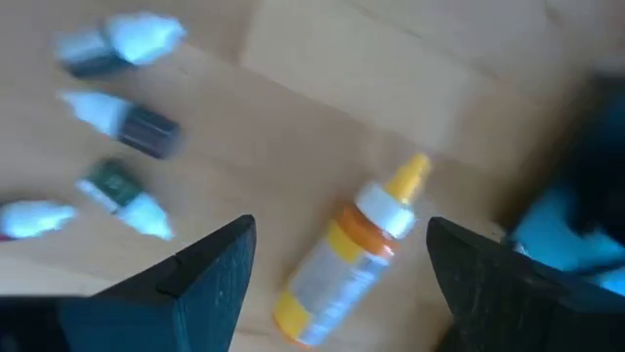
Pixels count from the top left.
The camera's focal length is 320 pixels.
- To push the white cap at pixel [31, 216] toward the gripper, which side of it should your hand go on, left or right, as seen from the camera?
Options: right | left
- left
- Seen from the reverse side of a transparent slide of this photo, which side of the orange bottle at pixel [335, 277] is the white cap at pixel [31, 216] on: right or left?
Options: right | left
- right
- Suppose you tipped the photo onto its side so its top edge faced right. Which of the orange bottle at pixel [335, 277] or the dark food coloring bottle at pixel [109, 185] would sit nearer the right edge?
Options: the dark food coloring bottle | the orange bottle
- the dark food coloring bottle
- With the origin at the orange bottle at pixel [335, 277] and x increasing to the left in the image, is the dark food coloring bottle at pixel [109, 185]'s x coordinate positive or negative?
Options: negative | positive
- positive
- Would a rule saying the gripper must be to the right of the dark food coloring bottle at pixel [109, 185], in the camera's view, be satisfied?
Options: no | yes
- yes
